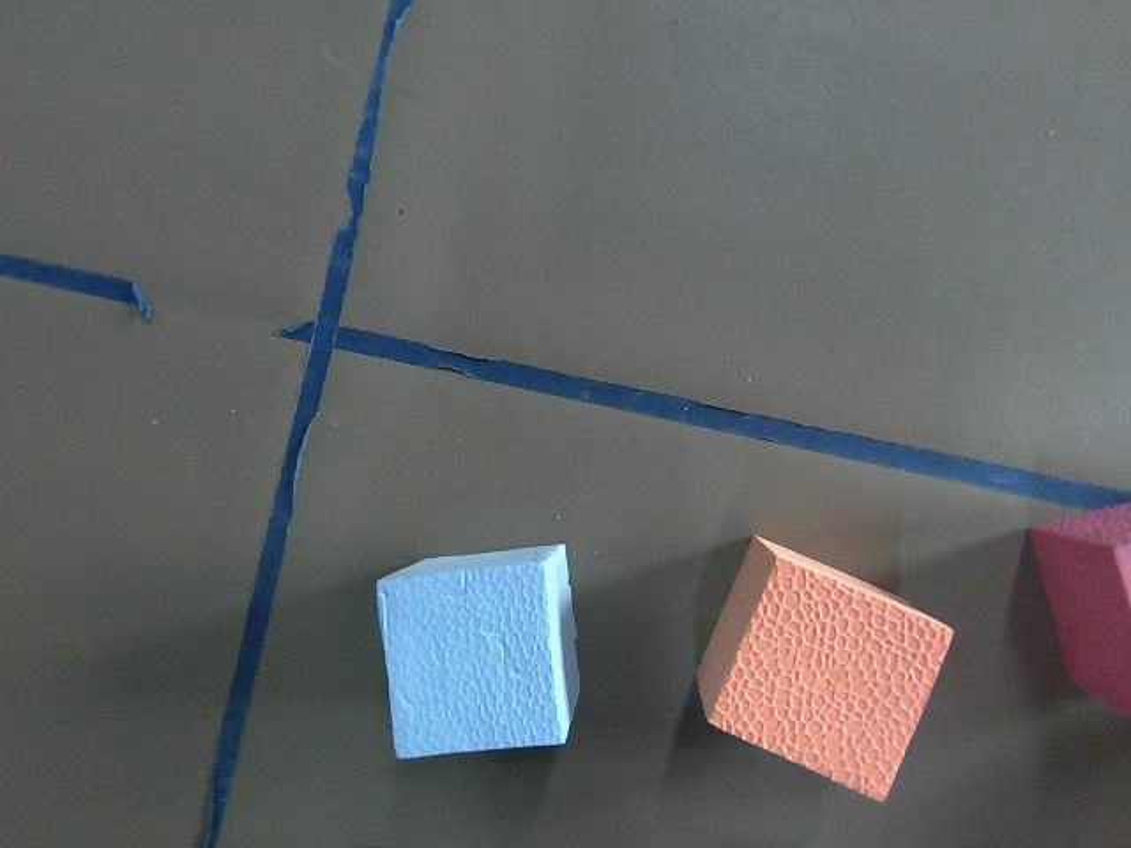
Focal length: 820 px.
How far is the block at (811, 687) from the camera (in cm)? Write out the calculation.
True size ≈ 6.1 cm
Edge pixels: (782, 755), (857, 580)
Size in pixels = √((857 - 782)² + (755 - 580)²) = 190 px
Distance from the camera = focal length · true size / size in pixels = 820 · 6.1 / 190 = 26.3 cm
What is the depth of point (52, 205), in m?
0.36
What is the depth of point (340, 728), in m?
0.34
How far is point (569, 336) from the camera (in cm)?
33.4
